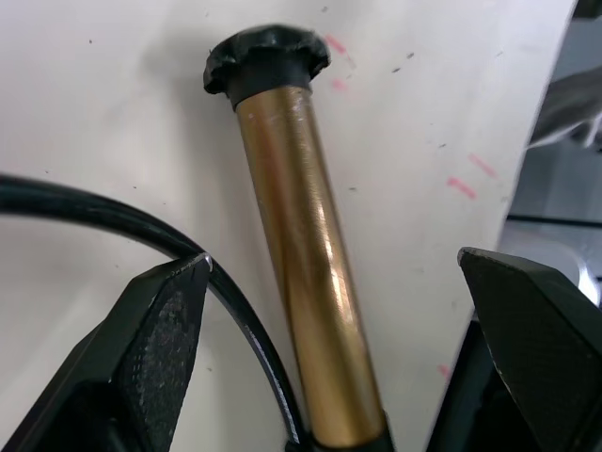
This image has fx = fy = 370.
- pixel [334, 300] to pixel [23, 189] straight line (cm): 9.7
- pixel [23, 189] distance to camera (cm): 7.5
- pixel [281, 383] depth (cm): 14.2
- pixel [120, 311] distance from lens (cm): 6.7
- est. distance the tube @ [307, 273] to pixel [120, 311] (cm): 7.3
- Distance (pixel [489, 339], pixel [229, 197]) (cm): 10.0
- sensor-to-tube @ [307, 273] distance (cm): 13.1
